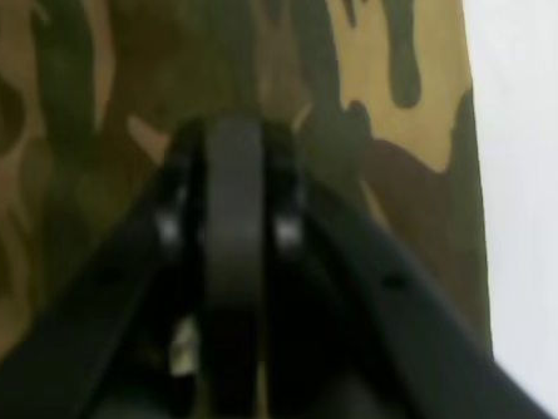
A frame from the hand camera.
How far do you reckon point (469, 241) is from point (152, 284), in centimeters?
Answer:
Somewhere around 10.5 centimeters.
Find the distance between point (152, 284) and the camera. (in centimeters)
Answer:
The depth is 8.3 centimeters.
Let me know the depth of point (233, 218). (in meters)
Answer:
Approximately 0.093 meters.
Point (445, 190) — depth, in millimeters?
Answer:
Its depth is about 166 millimeters.
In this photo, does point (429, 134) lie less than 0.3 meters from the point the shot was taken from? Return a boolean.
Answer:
true
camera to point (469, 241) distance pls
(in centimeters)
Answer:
Approximately 16.8 centimeters.
